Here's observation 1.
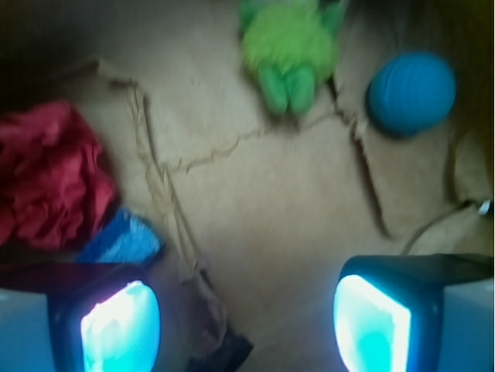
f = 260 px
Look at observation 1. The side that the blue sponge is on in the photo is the left.
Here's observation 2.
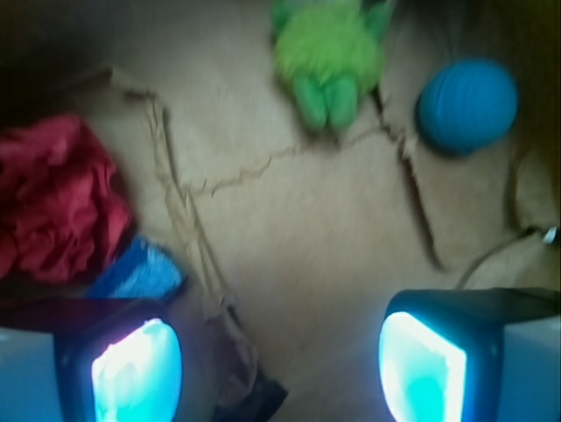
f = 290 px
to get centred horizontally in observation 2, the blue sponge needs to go right.
